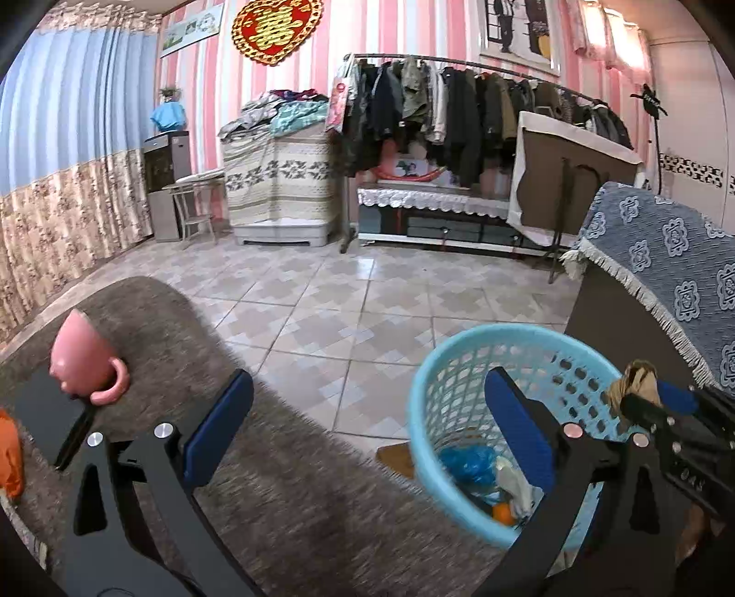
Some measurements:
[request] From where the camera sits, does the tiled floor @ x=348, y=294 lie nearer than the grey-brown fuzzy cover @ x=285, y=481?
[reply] No.
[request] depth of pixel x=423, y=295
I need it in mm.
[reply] 1373 mm.
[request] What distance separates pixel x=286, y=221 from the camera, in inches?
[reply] 71.7 in.
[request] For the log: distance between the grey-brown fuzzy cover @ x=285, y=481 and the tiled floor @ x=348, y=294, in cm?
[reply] 123.2 cm.
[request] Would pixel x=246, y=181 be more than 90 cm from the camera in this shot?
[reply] Yes.
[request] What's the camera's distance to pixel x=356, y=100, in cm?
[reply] 138.4 cm.
